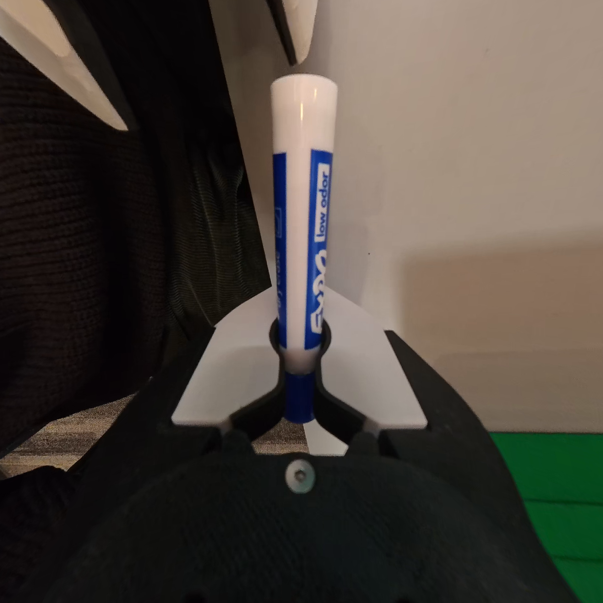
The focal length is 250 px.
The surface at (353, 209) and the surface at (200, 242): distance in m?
~0.13 m

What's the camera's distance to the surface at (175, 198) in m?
~0.19 m

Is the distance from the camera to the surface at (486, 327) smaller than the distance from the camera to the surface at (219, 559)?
no

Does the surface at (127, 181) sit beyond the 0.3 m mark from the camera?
no

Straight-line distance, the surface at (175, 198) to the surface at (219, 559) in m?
~0.21 m

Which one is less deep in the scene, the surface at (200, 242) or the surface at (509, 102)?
the surface at (509, 102)

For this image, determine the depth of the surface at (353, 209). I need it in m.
~0.14 m

